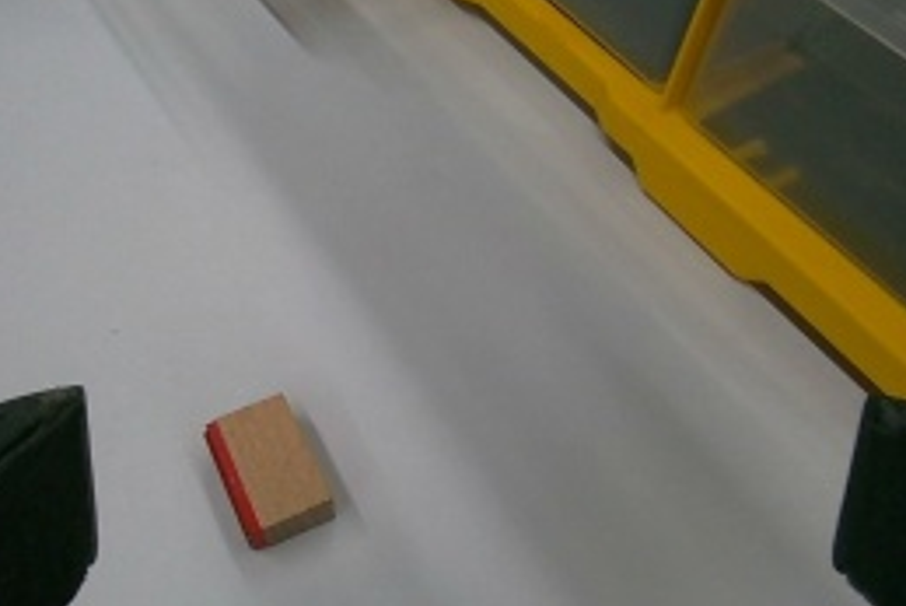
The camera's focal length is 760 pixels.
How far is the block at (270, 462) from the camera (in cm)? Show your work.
Physical size ~ 3.6 cm
Edge pixels: (247, 408), (300, 530)
Apparent size = sqrt((300 - 247)**2 + (530 - 408)**2) = 133 px
Depth = focal length * physical size / apparent size = 760 * 3.6 / 133 = 20.6 cm
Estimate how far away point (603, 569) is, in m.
0.206
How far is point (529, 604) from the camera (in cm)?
20.1
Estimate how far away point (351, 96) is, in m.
0.301
